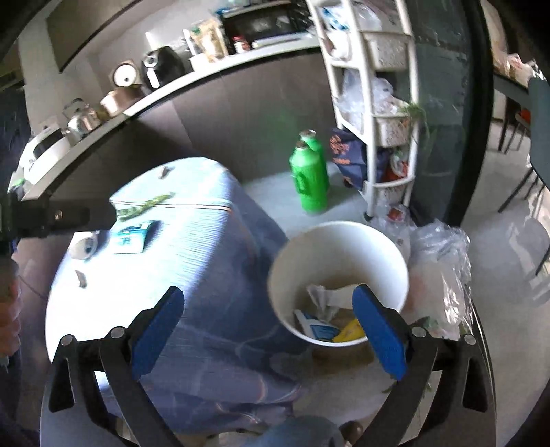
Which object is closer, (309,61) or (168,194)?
(168,194)

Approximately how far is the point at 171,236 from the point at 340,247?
276 mm

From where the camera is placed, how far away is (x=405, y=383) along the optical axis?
0.041 metres

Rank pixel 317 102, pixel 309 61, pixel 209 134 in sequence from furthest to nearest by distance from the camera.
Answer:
pixel 209 134, pixel 317 102, pixel 309 61

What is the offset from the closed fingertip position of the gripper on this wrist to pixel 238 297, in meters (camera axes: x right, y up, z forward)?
(-0.044, -0.052, 0.139)

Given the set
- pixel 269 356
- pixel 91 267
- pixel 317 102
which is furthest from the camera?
pixel 317 102

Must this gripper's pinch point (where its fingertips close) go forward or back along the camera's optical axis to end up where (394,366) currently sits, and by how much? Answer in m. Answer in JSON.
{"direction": "back", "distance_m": 0.072}

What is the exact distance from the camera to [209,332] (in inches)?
8.84

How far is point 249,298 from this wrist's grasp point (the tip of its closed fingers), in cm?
17.7

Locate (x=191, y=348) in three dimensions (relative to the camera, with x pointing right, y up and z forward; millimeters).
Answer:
(-88, -131, 198)

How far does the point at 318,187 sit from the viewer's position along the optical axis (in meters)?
0.912

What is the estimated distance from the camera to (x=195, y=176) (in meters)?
0.377

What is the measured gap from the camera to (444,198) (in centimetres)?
55.4

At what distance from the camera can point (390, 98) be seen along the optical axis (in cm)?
58.9

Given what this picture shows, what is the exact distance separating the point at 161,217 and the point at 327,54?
832 mm

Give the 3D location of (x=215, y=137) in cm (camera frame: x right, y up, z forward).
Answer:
(-30.9, 52.5, 107.3)

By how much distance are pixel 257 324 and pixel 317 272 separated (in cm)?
15.0

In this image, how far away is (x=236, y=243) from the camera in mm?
277

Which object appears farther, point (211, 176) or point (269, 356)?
point (269, 356)

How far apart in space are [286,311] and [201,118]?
107.1 centimetres

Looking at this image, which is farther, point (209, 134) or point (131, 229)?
point (209, 134)

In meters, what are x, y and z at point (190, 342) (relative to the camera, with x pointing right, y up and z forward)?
(-0.088, -0.122, 0.196)

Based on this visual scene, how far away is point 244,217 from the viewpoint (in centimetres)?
31.3

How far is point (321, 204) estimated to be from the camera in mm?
987

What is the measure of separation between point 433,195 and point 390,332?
81.9 centimetres

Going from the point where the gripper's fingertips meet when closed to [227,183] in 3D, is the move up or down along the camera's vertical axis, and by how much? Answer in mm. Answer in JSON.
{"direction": "up", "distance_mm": 113}

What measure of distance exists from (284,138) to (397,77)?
2.335ft
